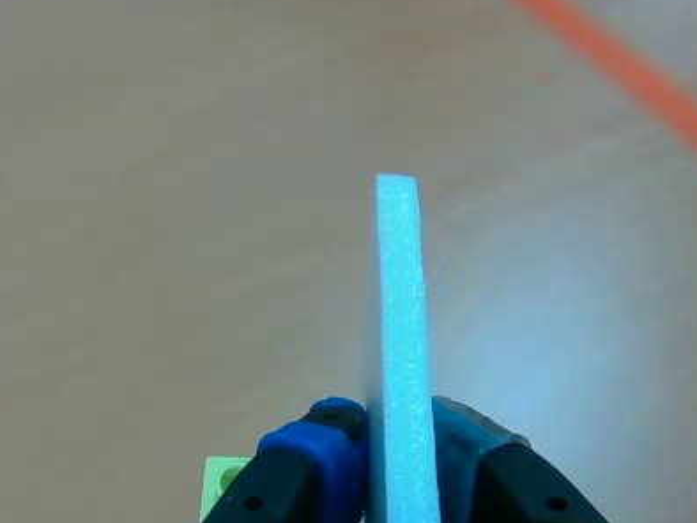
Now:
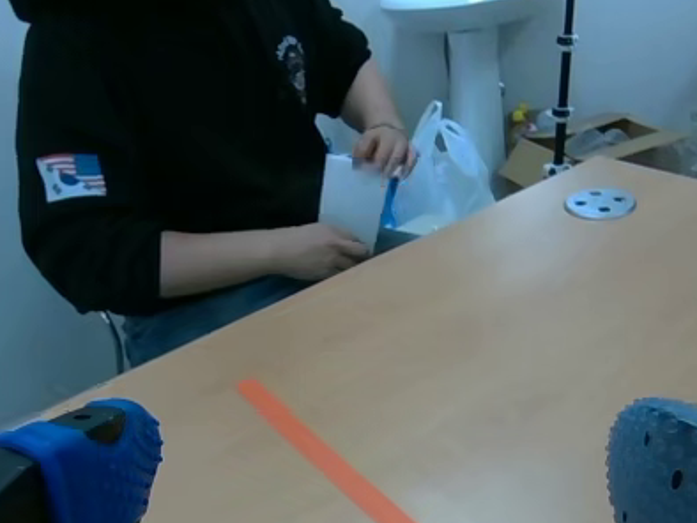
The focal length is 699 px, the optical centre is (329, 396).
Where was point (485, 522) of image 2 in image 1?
out of view
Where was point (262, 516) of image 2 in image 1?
[506, 134]
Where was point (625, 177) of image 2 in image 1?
out of view
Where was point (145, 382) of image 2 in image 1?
out of view
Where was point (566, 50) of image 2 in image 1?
out of view
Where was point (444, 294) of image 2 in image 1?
out of view
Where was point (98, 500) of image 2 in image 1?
on the gripper
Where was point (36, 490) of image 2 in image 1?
on the gripper
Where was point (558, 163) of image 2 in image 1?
out of view
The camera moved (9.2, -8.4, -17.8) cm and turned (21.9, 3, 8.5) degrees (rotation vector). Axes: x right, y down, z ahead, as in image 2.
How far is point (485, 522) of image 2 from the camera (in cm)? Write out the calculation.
In image 1: out of view, so can't triangulate
Depth ~ 44.4 cm
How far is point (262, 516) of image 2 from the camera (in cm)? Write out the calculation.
In image 1: (506, 134)
Lens distortion: small
Corrected for the turn = (506, 134) rotated by (-21.9, -3, -8.5) degrees = (438, 394)
Disparity in x = 438 - 262 = 176 px
Pixels from centre = 438 - 329 = 109 px
Depth = (focal length * move right - pixels from centre * move ahead) / disparity = (699 * 9.2 - 109 * (-17.8)) / 176 = (6430.8 - (-1940.2)) / 176 = 8371 / 176 = 47.6 cm
